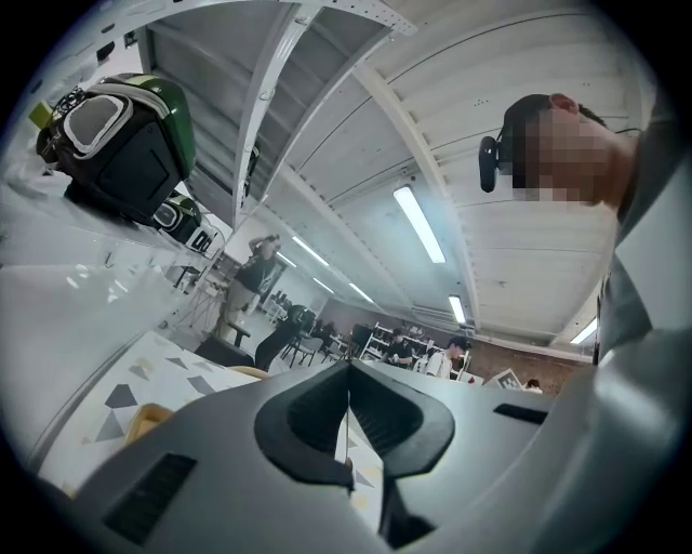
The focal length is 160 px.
depth from camera for the spot at (223, 227)
Options: 6.02 m | 4.01 m
4.01 m
Say the depth of the spot at (466, 276).
Options: 2.24 m | 1.32 m
2.24 m
Give me the depth of the spot at (328, 315).
Options: 4.81 m | 2.43 m
4.81 m
